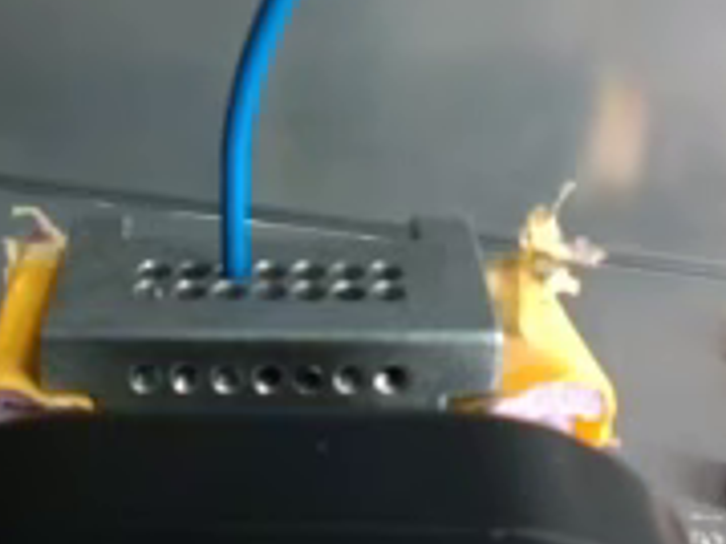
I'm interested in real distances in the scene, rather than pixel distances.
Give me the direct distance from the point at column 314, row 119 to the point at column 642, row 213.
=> around 6.9 centimeters
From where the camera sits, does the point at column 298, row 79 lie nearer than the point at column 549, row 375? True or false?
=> false
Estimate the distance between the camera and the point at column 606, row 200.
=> around 24.5 centimeters
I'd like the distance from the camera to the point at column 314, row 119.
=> around 25.3 centimeters
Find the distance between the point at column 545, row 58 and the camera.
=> around 24.1 centimeters
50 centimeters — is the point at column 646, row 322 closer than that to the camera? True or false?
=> true
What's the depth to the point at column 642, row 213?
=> around 24.5 centimeters
